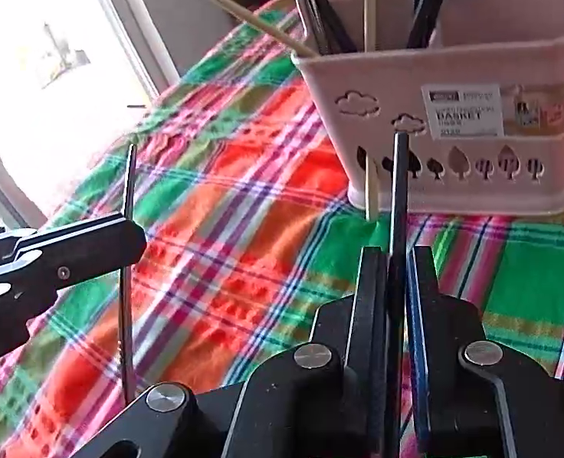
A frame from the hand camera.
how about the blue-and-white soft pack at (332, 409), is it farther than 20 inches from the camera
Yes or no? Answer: I can't tell, because I don't see any blue-and-white soft pack.
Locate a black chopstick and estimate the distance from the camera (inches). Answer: (398, 195), 5.5 inches
